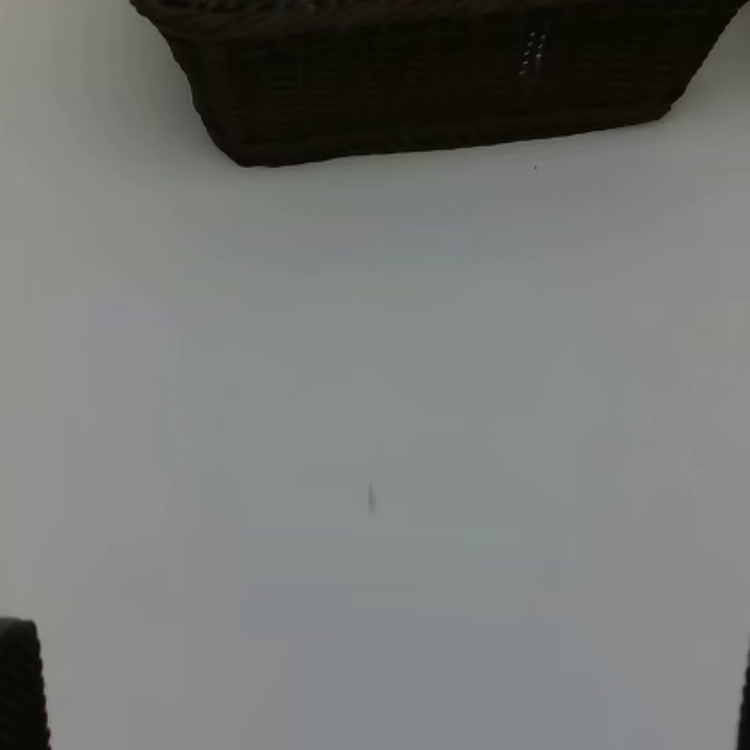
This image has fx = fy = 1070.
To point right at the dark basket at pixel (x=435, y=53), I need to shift 3.1 centimetres to the right and 2.6 centimetres up.
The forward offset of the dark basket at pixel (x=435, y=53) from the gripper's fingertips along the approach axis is 40.1 centimetres.
